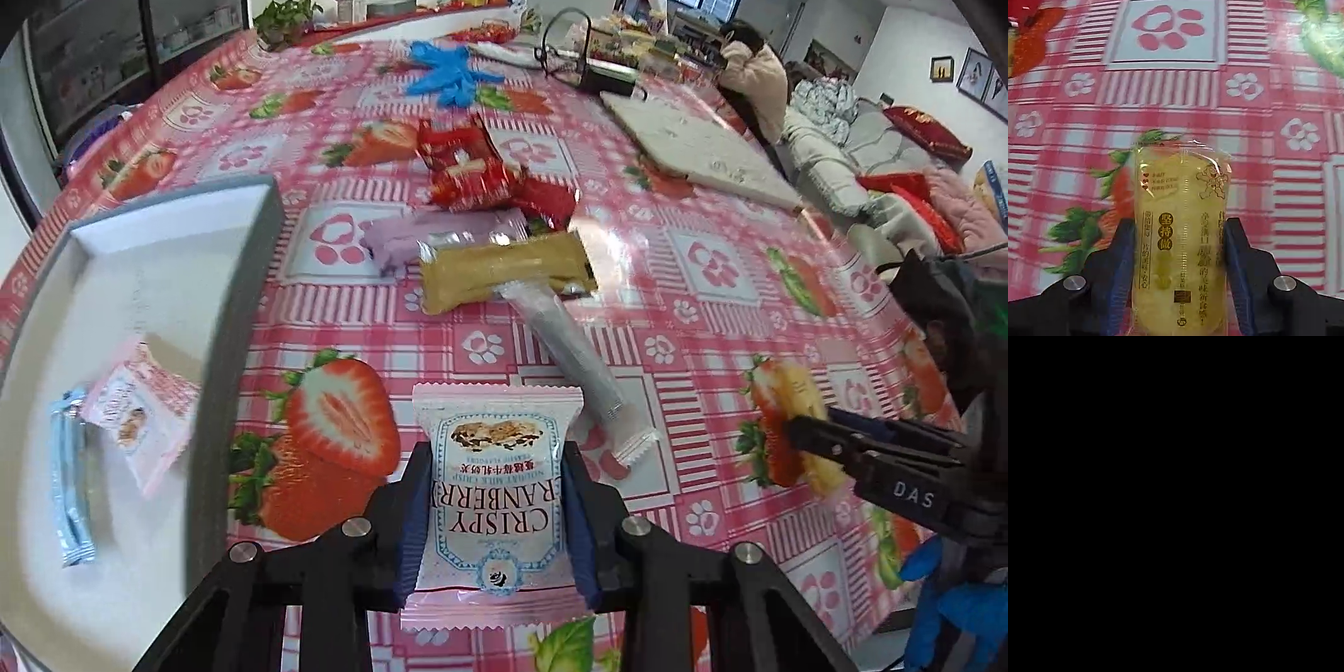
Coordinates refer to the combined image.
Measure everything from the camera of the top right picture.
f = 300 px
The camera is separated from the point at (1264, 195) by 131 mm.
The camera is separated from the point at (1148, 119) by 153 mm.
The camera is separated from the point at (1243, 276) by 83 mm.
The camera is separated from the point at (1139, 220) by 114 mm.
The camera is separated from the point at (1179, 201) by 111 mm.
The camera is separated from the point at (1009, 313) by 67 mm.
